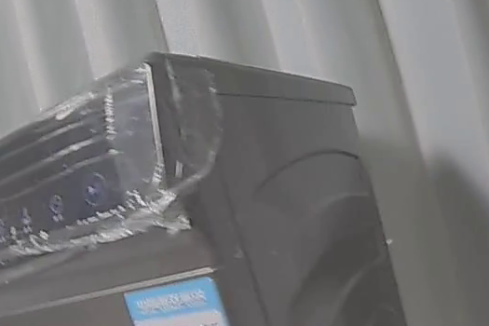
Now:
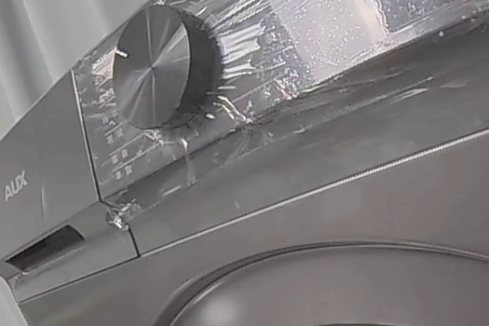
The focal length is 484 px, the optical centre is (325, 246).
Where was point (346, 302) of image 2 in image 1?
out of view
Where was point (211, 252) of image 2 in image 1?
out of view
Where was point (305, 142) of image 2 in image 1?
out of view
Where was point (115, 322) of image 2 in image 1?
out of view
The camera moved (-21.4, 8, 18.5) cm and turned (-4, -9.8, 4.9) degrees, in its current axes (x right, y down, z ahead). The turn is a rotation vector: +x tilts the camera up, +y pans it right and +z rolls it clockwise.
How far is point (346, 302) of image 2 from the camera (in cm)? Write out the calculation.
In image 1: out of view, so can't triangulate
Depth ≈ 24.3 cm
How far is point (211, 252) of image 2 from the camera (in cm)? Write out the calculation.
In image 1: out of view, so can't triangulate
Depth ≈ 25.5 cm
